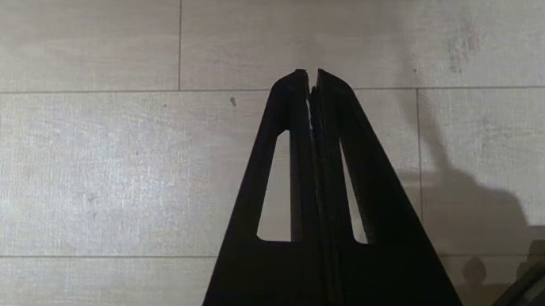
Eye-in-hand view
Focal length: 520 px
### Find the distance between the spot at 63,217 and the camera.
about 61.7 cm

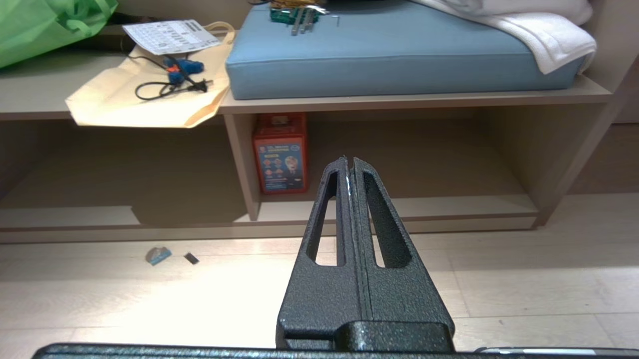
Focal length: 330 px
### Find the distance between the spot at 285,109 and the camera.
about 67.1 cm

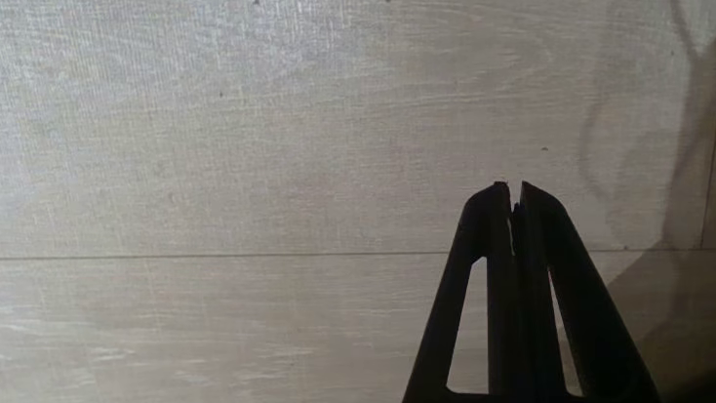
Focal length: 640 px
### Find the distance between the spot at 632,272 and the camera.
about 44.4 cm

